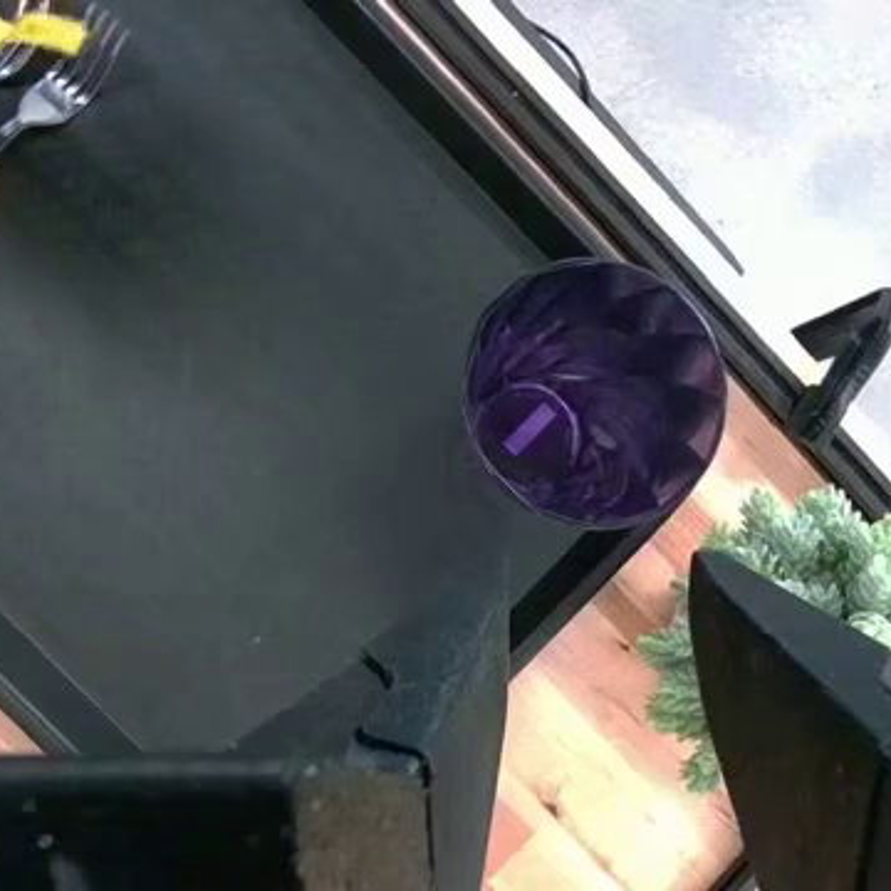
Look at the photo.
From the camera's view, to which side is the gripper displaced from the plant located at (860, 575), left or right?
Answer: left
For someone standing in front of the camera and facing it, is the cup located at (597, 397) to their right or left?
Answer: left
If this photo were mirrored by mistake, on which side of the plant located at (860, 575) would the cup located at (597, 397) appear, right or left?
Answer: right
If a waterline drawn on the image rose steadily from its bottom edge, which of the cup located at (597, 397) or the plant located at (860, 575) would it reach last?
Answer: the cup
